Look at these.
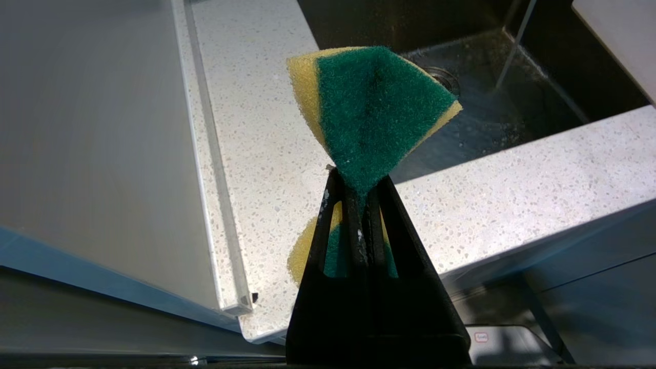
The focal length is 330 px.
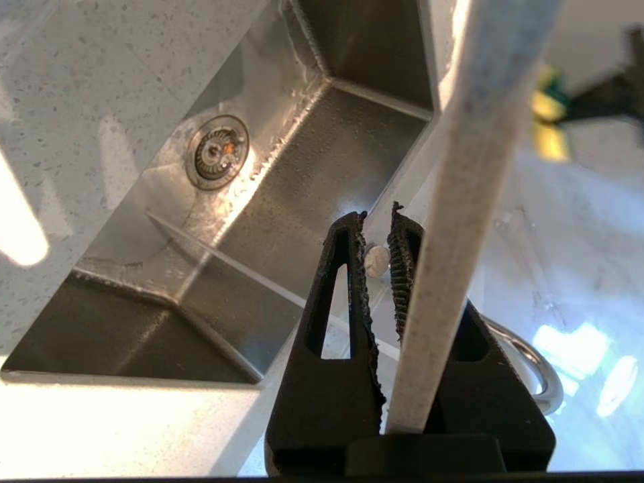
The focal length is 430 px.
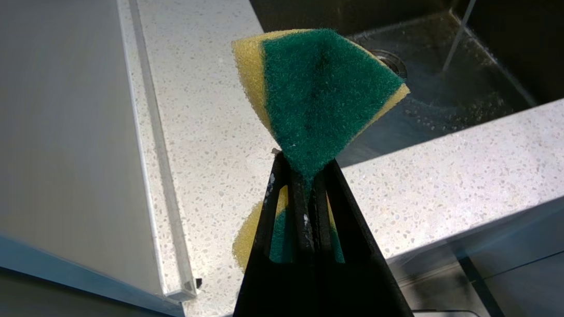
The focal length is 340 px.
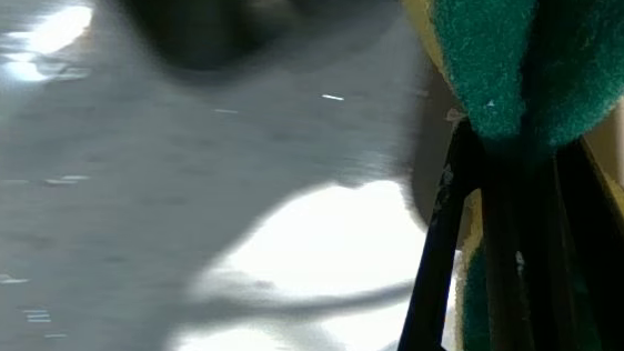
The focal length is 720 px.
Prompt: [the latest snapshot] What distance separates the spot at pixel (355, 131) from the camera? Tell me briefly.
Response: Somewhere near 203 millimetres.

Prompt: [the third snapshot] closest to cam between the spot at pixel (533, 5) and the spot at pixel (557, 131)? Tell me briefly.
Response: Looks like the spot at pixel (557, 131).

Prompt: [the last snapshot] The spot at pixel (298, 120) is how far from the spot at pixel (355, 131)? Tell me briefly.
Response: ~16 millimetres

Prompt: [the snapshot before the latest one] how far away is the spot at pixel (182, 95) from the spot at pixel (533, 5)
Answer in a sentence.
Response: The distance is about 659 millimetres.

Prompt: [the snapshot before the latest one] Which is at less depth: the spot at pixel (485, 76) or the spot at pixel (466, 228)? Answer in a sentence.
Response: The spot at pixel (466, 228) is nearer the lens.

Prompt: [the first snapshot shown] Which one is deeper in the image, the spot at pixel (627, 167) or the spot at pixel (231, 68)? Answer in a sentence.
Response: The spot at pixel (231, 68) is further.

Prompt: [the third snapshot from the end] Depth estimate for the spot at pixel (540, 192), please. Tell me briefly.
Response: Looks like 728 millimetres.

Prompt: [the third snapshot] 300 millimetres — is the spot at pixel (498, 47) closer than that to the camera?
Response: No.

